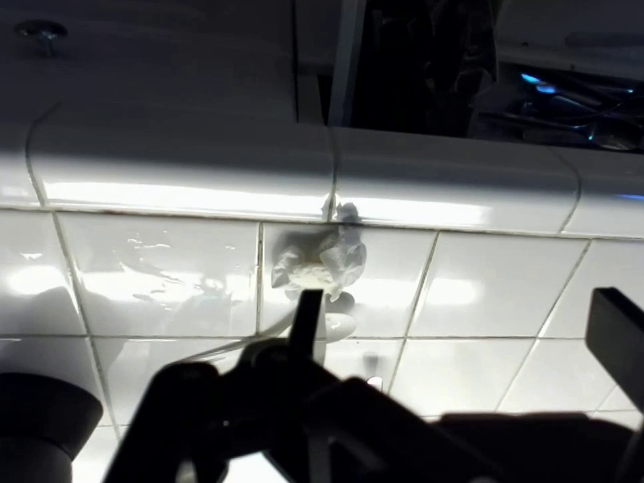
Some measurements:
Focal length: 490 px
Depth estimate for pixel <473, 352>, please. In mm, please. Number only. 389
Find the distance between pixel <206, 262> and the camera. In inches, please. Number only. 12.4
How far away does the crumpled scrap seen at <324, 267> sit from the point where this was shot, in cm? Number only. 30.1
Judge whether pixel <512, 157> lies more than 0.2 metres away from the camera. Yes
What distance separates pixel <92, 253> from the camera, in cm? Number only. 30.7
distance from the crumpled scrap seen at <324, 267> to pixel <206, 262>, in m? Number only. 0.074
